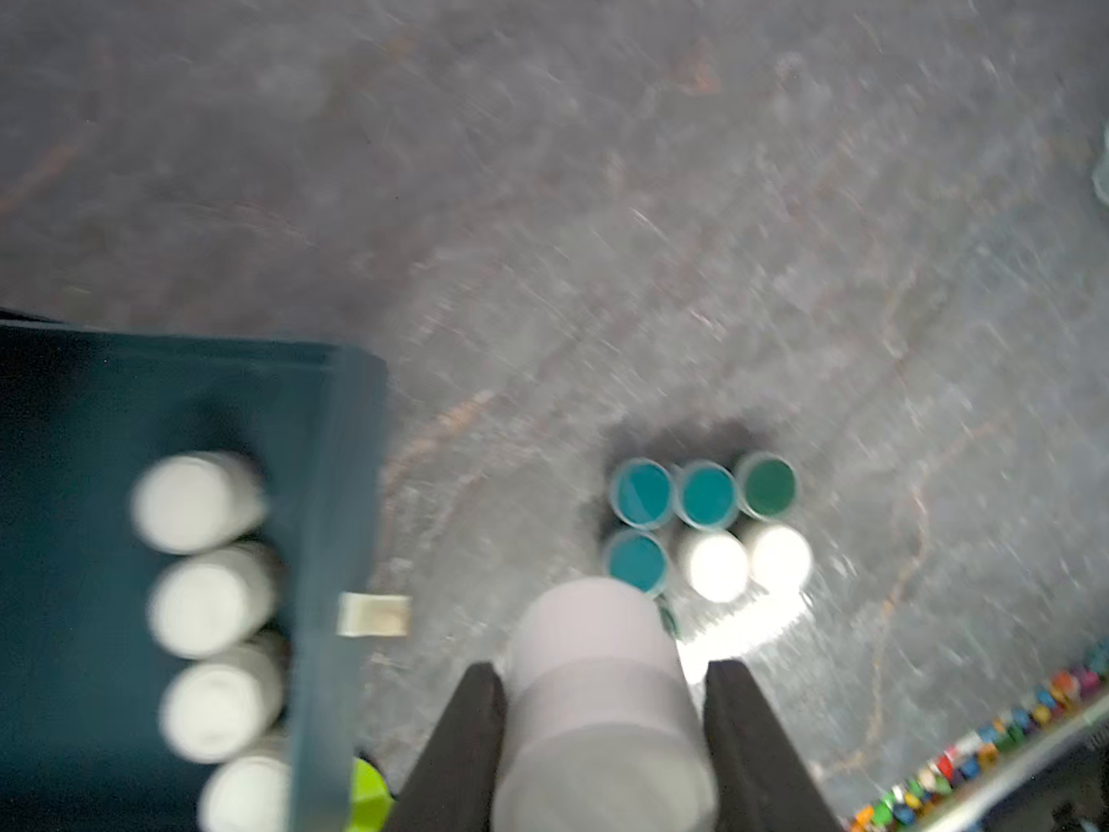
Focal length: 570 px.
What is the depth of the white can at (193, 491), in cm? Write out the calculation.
Real size ~ 3.3 cm
Opposite edges: (184, 455), (209, 548)
Size in pixels = sqrt((209 - 184)**2 + (548 - 455)**2) = 96 px
Depth = focal length * real size / size in pixels = 570 * 3.3 / 96 = 19.6 cm
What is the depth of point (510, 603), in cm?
31.5
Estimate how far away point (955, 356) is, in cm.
34.6
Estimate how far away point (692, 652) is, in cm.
32.2
